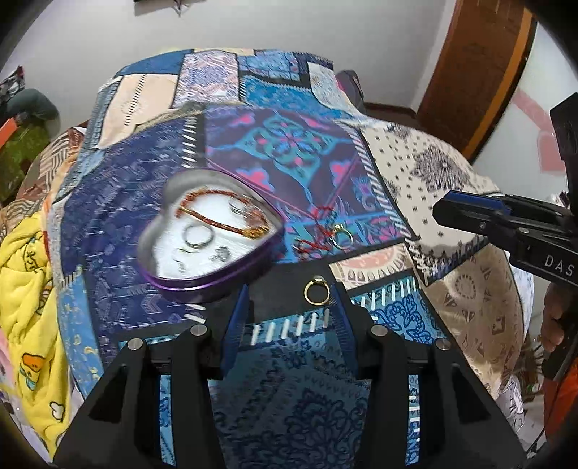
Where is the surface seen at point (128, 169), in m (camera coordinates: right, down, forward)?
(-0.166, -0.065, 0.177)

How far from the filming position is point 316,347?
0.128 m

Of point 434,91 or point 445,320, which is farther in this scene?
point 434,91

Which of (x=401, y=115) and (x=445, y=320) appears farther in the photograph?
(x=401, y=115)

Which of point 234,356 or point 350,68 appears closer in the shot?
point 234,356

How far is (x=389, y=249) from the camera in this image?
19.2 centimetres

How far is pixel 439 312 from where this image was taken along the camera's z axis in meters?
0.155

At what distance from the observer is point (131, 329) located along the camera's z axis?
0.374 feet

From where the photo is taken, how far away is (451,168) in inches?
9.32

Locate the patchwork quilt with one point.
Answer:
(444,188)

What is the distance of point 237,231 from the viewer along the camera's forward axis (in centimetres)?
14.3

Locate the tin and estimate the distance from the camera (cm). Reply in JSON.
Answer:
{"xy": [211, 236], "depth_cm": 14.1}

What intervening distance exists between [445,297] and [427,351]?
0.133 meters

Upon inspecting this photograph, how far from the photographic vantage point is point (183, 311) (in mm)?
127

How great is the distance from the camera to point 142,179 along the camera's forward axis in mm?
180

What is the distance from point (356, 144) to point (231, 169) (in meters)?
0.158

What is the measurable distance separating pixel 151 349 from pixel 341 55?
176.7 cm

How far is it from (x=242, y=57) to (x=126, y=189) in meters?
0.612

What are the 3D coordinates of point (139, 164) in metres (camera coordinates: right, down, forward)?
(-0.155, -0.071, 0.183)
